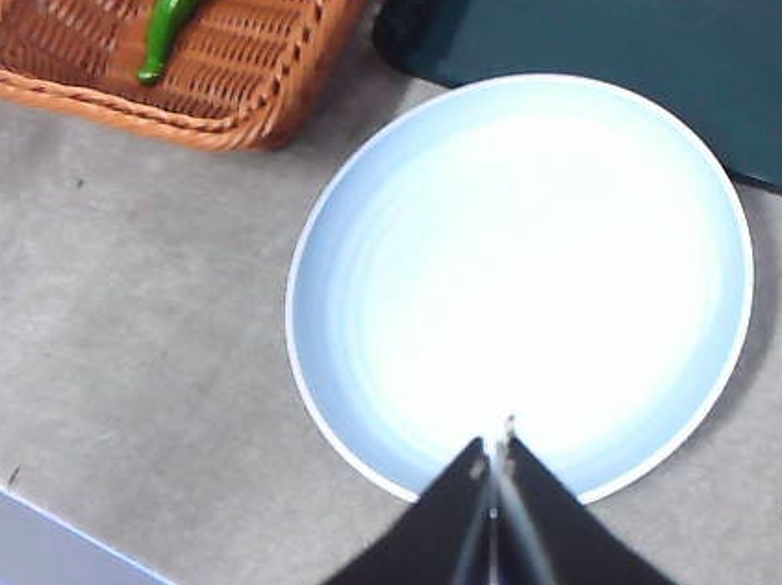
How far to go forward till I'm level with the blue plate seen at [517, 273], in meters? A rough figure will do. roughly 0.25 m
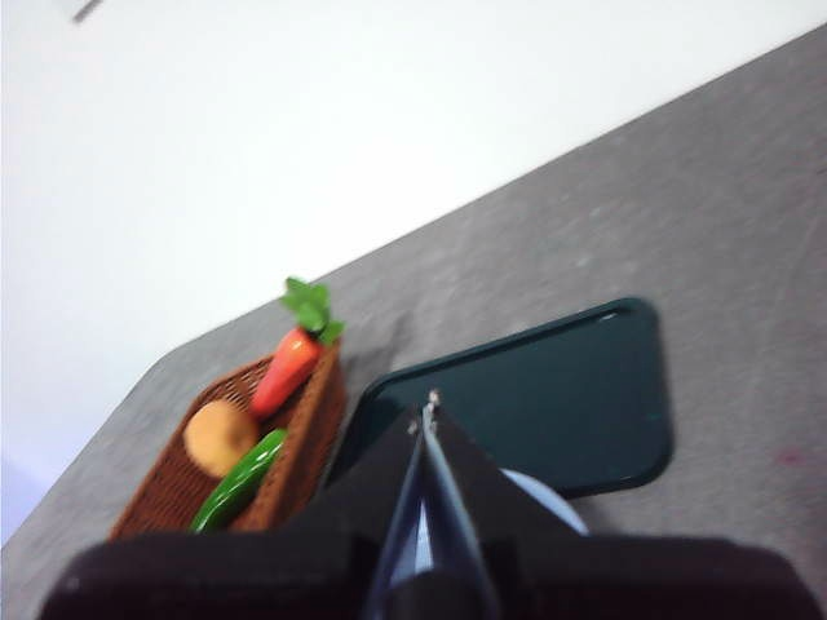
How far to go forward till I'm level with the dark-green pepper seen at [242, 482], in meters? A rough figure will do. roughly 0.30 m
